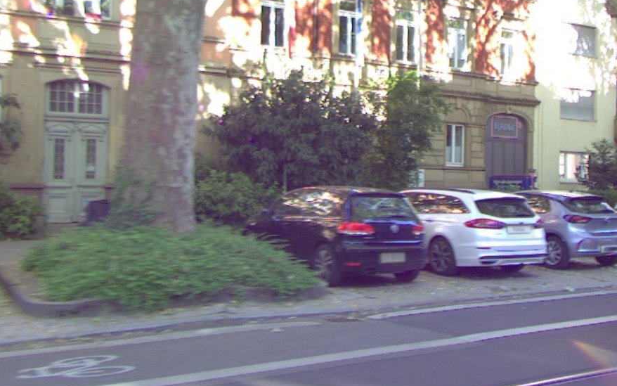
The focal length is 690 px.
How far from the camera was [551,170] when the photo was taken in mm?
29939

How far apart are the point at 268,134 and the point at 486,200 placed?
9288 mm

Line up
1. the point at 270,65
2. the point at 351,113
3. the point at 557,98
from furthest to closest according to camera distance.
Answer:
the point at 557,98, the point at 270,65, the point at 351,113

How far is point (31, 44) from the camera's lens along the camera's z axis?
725 inches

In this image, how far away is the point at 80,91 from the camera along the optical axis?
19519 mm

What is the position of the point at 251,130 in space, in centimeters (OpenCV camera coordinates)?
(-171, -180, 2048)

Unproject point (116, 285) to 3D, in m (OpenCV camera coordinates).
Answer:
(-2.27, 1.04, 8.20)

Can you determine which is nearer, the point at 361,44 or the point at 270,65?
the point at 270,65

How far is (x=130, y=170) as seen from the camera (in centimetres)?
972

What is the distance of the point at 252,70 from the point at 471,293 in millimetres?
14051

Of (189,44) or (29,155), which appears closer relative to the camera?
(189,44)

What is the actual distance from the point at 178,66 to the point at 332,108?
35.8ft

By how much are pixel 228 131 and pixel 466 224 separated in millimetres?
10618

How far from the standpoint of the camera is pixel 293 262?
9.57 meters

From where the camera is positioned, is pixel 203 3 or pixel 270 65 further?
pixel 270 65

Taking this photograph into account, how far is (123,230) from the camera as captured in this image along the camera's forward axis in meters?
9.55

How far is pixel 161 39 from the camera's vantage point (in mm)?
9333

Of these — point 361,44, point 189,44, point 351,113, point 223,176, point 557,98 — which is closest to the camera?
point 189,44

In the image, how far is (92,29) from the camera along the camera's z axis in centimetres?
1937

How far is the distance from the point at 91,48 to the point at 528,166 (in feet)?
60.8

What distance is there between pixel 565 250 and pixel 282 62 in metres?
10.2

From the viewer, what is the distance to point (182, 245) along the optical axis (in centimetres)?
908

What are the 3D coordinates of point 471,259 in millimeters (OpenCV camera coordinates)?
(2713, 1054, 11572)
